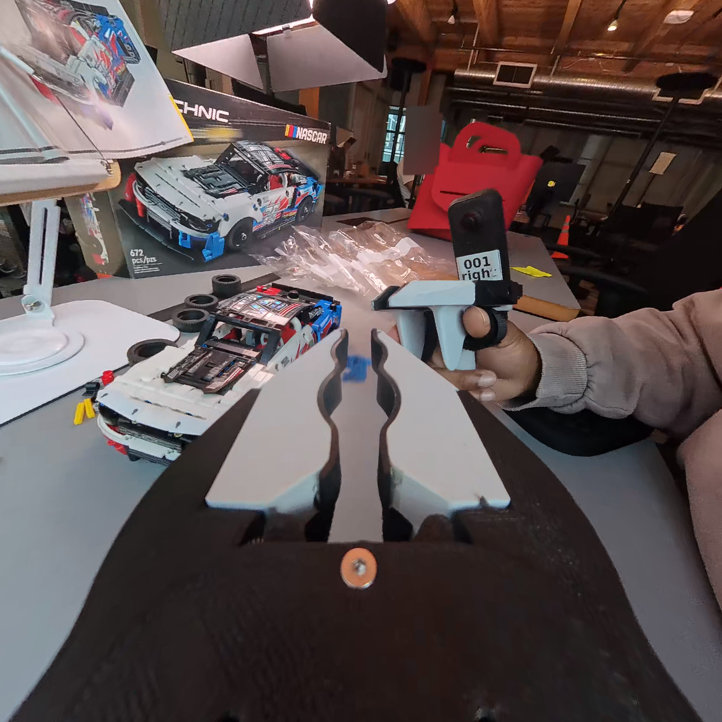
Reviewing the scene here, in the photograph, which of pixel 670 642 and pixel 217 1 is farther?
pixel 217 1

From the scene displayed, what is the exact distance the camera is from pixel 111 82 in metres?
0.319

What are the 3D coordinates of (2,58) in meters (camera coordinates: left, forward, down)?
(0.257, 0.217, -0.217)

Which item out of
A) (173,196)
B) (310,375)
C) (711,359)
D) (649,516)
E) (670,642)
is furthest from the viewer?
(173,196)

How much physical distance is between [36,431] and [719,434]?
528mm

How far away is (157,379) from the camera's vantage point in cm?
23.0

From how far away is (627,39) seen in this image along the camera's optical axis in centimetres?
449.5

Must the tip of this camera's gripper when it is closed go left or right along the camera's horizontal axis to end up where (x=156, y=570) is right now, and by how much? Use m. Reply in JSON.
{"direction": "left", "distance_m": 0.036}

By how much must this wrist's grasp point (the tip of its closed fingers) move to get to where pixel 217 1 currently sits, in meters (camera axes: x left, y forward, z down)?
(0.167, 0.199, -0.403)

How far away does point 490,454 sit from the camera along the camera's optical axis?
7.5 centimetres

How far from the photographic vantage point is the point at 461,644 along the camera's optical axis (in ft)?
0.138

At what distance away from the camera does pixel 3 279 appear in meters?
1.580

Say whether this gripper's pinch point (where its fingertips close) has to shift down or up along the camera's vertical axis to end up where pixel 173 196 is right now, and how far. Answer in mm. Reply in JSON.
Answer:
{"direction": "up", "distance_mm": 235}

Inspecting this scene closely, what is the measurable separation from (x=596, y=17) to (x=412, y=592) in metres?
7.504

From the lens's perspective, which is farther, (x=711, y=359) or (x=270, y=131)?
(x=270, y=131)

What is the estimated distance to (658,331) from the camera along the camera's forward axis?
0.301 meters

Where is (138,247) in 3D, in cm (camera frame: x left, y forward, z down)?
(33.9, 46.3, -17.3)

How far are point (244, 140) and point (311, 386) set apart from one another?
1.859 feet

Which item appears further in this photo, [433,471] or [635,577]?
[635,577]

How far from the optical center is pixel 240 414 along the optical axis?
0.086 meters

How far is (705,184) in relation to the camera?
4.689 metres

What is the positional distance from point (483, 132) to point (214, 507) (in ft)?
3.528

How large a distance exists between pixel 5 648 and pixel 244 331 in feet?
0.947

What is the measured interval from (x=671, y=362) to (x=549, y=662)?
36.4 cm

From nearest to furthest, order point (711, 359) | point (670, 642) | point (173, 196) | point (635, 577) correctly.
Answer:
point (670, 642) < point (635, 577) < point (711, 359) < point (173, 196)

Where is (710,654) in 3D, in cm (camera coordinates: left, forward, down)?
(-20.4, 17.7, 17.2)

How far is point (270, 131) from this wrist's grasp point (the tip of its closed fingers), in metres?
0.542
